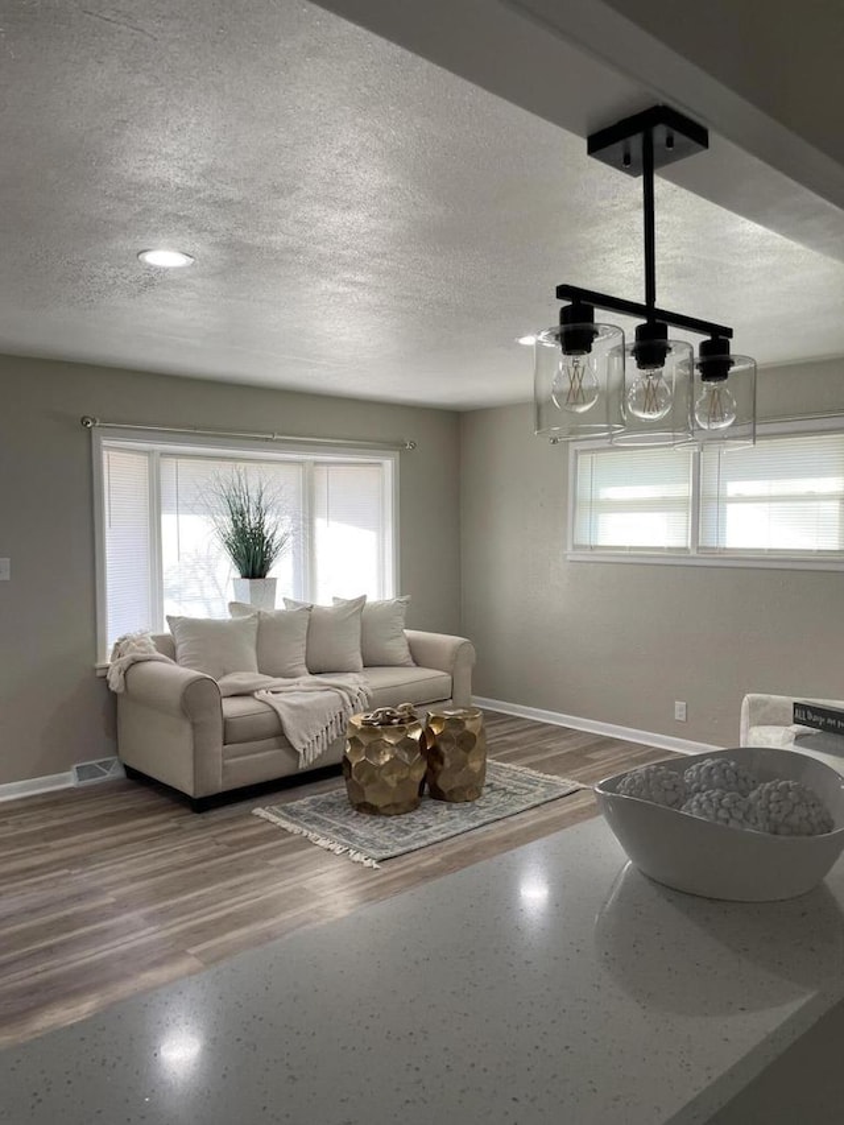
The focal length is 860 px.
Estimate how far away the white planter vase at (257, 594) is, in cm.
528.5
